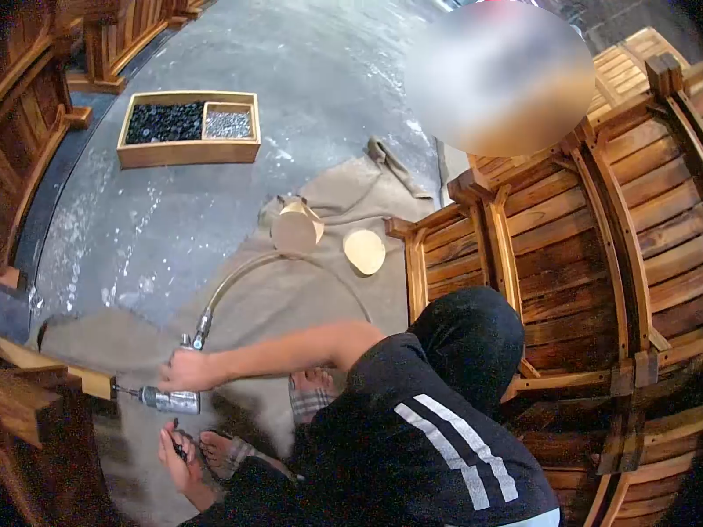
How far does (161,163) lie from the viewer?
1.630 ft

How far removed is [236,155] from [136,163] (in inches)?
10.32

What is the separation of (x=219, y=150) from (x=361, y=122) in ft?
1.93

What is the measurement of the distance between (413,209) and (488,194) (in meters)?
0.36

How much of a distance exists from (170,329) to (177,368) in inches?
4.17

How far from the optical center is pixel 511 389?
1.420ft

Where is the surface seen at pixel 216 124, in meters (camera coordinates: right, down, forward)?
(-0.345, -0.356, 0.564)

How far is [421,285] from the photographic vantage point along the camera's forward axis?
794mm

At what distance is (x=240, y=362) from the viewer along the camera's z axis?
37.7 cm

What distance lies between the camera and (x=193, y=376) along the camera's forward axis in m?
0.38

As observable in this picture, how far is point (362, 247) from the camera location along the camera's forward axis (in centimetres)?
71.1

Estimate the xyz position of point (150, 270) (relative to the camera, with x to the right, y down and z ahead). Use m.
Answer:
(-0.423, 0.017, 0.456)

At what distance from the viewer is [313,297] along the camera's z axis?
25.03 inches

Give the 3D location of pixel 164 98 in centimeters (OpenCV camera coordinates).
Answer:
(-49.3, -43.6, 48.5)

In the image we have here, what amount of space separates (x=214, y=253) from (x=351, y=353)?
389 mm

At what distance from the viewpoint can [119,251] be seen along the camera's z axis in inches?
16.41

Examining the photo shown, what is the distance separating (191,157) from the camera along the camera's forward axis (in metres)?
0.53

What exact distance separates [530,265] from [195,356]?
0.69m
